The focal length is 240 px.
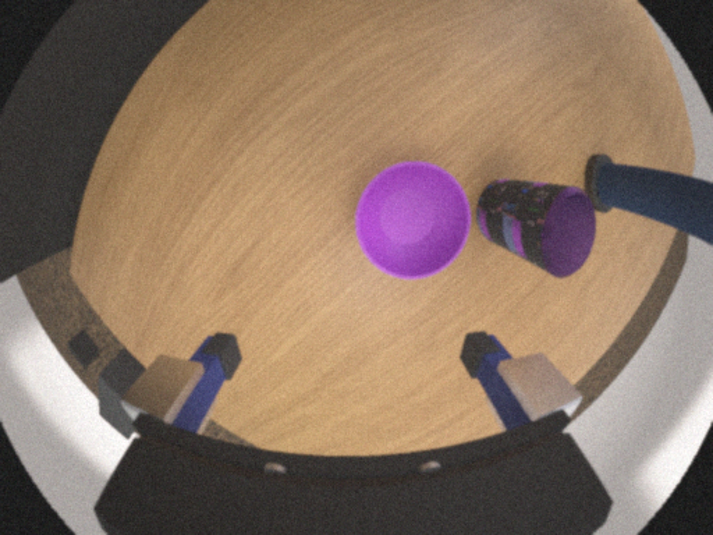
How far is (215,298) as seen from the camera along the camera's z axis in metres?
0.25

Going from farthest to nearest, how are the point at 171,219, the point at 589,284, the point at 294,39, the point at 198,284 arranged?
the point at 589,284
the point at 198,284
the point at 171,219
the point at 294,39

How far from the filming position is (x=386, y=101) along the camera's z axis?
7.49 inches

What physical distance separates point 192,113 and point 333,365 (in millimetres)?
346

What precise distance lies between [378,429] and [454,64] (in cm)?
53.2

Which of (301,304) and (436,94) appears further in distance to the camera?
(301,304)

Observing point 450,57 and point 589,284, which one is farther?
point 589,284

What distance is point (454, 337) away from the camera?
0.944 ft

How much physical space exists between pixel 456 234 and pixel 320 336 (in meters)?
0.19

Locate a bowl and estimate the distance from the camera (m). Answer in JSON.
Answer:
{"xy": [412, 220], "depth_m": 0.229}

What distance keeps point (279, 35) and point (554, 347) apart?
1.997 ft

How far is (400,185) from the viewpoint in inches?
8.42

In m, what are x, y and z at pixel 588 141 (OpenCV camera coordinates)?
(0.333, -0.181, 0.195)

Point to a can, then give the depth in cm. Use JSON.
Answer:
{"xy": [539, 223], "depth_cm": 13.5}

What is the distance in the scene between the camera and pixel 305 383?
305 millimetres

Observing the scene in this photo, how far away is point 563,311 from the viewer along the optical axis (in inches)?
11.42

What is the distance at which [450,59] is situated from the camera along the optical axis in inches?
6.74

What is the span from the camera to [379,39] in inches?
6.46

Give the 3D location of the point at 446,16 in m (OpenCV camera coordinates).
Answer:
(0.100, -0.280, 0.148)
